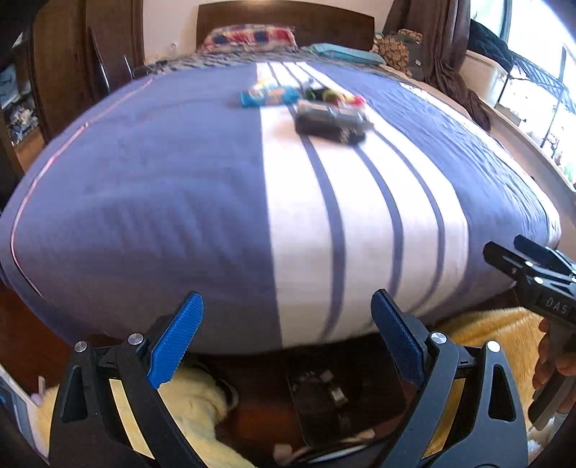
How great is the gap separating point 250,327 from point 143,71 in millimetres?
1901

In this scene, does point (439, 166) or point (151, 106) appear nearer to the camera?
point (439, 166)

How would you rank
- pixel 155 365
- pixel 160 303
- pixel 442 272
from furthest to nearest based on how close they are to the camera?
pixel 442 272 > pixel 160 303 > pixel 155 365

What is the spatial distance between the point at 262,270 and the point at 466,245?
0.205 metres

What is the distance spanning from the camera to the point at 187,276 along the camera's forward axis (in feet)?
0.490

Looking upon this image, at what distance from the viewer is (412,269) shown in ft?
0.563

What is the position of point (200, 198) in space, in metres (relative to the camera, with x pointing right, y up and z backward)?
(-0.069, 0.026, -0.163)

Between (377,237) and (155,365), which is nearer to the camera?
(155,365)

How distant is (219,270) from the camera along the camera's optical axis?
151mm

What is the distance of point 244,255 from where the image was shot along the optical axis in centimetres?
15.2

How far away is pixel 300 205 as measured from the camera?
6.50 inches

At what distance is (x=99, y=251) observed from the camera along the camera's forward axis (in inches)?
5.36

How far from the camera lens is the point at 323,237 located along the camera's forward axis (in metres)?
0.158

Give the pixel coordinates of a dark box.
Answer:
(320, 406)

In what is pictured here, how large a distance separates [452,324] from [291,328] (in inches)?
16.72

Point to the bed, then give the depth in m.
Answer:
[143,201], 0.159 m

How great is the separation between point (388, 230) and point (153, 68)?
1829 millimetres

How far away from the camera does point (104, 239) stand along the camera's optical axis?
5.50 inches

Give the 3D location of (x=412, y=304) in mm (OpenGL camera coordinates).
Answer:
(128, -74, -197)

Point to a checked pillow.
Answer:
(248,37)

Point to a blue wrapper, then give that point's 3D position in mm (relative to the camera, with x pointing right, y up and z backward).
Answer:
[268, 97], at (-32, 216, -306)
